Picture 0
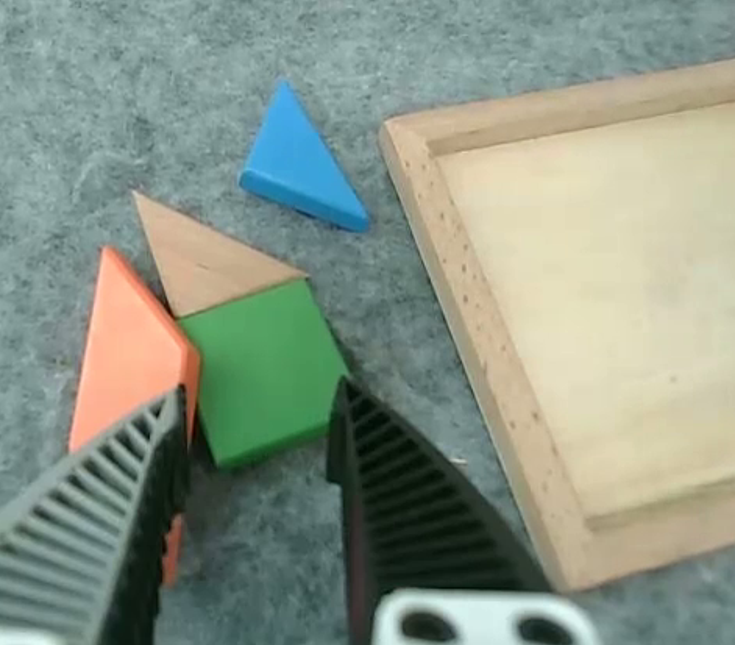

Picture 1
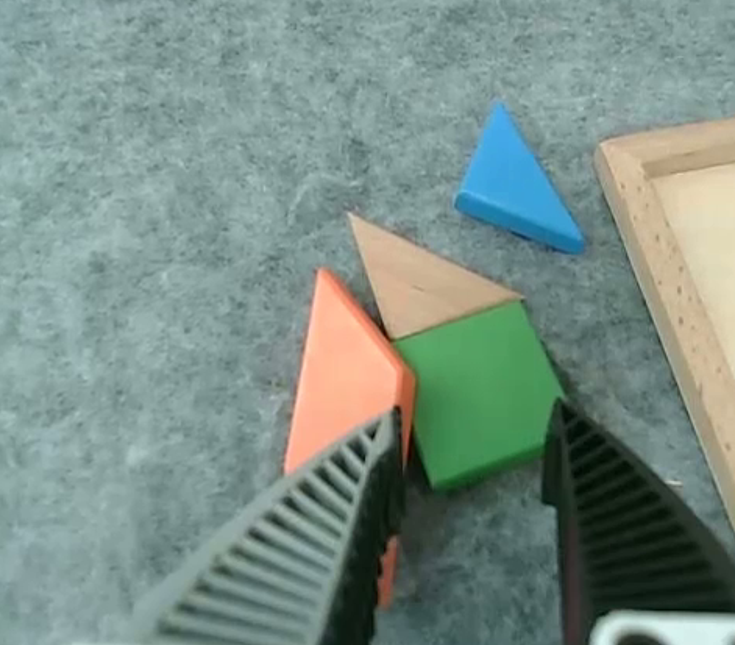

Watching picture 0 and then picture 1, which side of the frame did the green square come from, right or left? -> Left.
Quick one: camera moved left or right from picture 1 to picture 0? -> Right.
